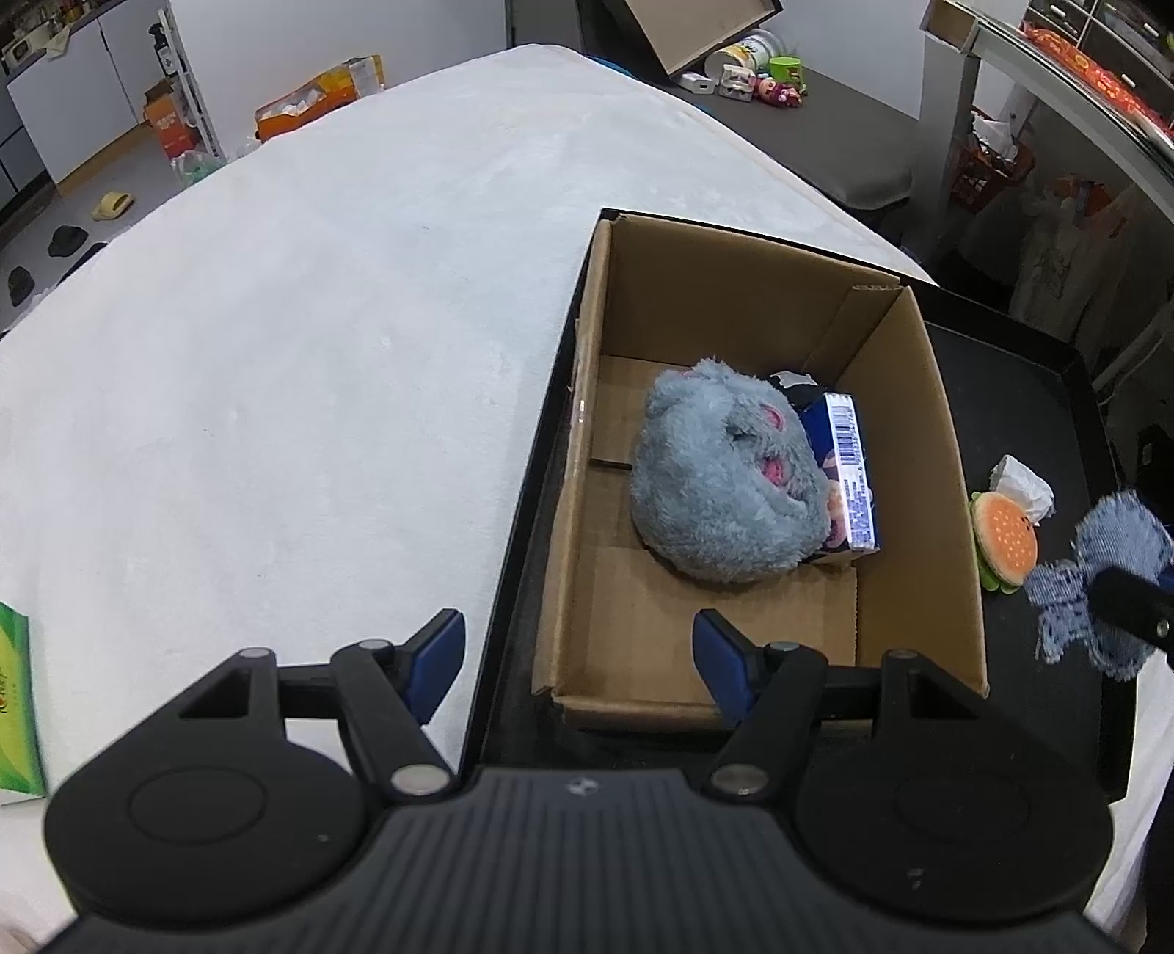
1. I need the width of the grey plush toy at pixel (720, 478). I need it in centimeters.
In reality, the grey plush toy at pixel (720, 478) is 7.9 centimeters wide.
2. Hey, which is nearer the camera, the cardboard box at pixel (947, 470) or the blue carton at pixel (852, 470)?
In this photo, of the cardboard box at pixel (947, 470) and the blue carton at pixel (852, 470), the one closer to the camera is the cardboard box.
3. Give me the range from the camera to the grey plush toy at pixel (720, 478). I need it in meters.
The grey plush toy at pixel (720, 478) lies at roughly 0.194 meters from the camera.
